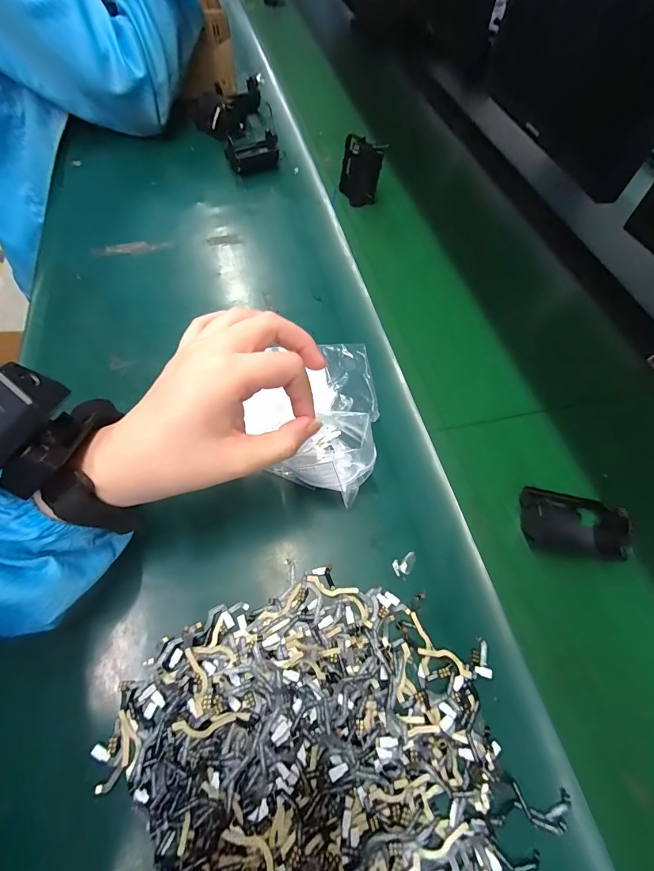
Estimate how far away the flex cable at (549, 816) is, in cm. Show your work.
Opposite edges: (515, 800), (571, 809)
Real span ≈ 3.3 cm
Span in pixels = √((571 - 515)² + (809 - 800)²) = 57 px
Focal length ≈ 370 px
Distance from the camera = focal length × real span / span in pixels = 370 × 3.3 / 57 = 21.4 cm
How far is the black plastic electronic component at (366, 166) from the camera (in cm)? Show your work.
Opposite edges: (366, 139), (350, 206)
Real span ≈ 9.5 cm
Span in pixels = √((366 - 350)² + (206 - 139)²) = 69 px
Distance from the camera = focal length × real span / span in pixels = 370 × 9.5 / 69 = 50.9 cm
